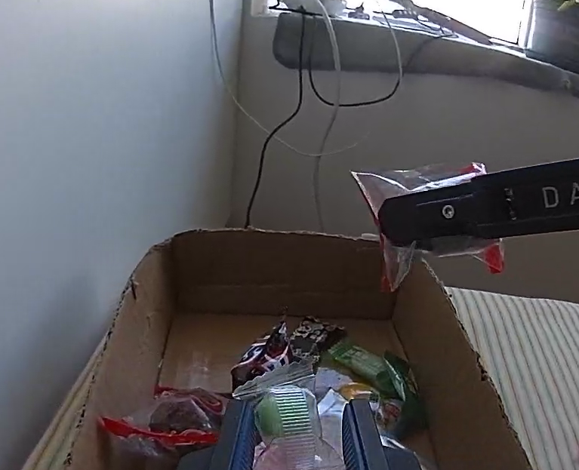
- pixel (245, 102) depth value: 0.655 m.
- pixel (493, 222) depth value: 0.124 m.
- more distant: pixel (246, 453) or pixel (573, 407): Pixel (573, 407).
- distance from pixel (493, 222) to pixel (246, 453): 0.091 m.
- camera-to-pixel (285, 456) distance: 0.130 m.
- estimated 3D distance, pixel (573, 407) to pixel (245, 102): 0.563 m.
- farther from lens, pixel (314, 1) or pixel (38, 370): Pixel (314, 1).
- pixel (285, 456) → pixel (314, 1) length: 0.624 m.
